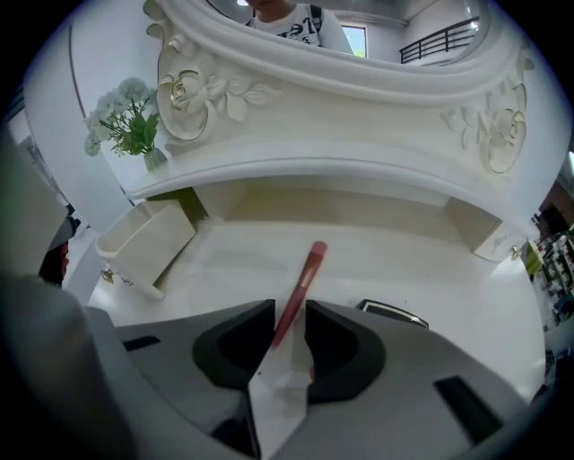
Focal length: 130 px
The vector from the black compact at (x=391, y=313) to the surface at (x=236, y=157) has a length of 183 mm.
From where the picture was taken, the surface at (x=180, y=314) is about 108 mm away.
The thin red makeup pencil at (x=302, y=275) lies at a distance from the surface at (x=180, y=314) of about 137 mm.
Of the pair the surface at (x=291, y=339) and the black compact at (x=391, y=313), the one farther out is the surface at (x=291, y=339).
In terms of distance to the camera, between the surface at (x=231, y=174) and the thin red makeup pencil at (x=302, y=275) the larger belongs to the thin red makeup pencil at (x=302, y=275).
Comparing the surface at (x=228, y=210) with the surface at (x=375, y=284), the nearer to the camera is the surface at (x=375, y=284).
